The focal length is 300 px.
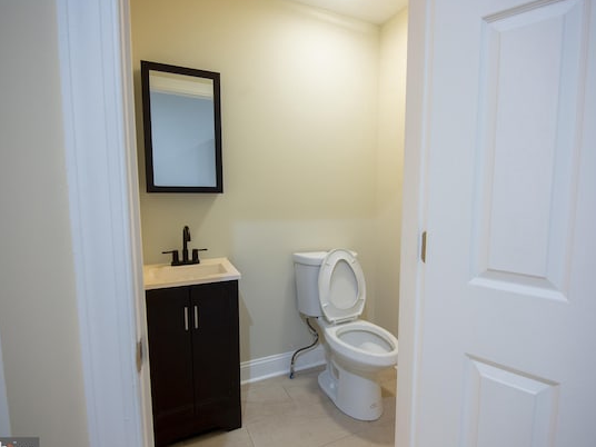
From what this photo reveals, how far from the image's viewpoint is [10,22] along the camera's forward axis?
0.57 meters

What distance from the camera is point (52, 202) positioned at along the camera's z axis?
2.00 ft

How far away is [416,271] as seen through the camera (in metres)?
0.90

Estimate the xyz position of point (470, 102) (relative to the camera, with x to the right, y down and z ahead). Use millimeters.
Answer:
(432, -301, 733)

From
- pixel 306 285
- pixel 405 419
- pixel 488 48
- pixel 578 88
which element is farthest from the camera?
pixel 306 285

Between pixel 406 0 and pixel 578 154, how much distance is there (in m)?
2.02

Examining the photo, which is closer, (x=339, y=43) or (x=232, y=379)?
(x=232, y=379)

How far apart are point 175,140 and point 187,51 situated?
559mm

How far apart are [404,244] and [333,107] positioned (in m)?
1.67

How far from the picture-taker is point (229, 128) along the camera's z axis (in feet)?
6.74

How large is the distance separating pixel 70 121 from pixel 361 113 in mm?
2168

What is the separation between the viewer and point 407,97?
902mm

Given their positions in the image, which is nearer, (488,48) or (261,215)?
(488,48)

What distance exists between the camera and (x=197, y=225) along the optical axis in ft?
6.62

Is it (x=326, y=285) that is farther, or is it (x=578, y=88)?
(x=326, y=285)

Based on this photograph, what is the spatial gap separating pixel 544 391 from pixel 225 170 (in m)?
1.90

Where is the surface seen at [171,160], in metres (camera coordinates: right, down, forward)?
(-0.75, -0.38, 1.89)

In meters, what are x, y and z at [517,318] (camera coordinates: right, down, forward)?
(0.53, 0.23, 0.69)

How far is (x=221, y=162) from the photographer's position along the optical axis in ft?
6.51

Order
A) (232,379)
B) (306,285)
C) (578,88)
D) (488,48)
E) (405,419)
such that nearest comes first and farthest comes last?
(578,88), (488,48), (405,419), (232,379), (306,285)

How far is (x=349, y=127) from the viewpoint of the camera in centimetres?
239

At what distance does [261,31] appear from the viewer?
2.08 m

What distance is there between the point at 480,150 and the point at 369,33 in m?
2.10
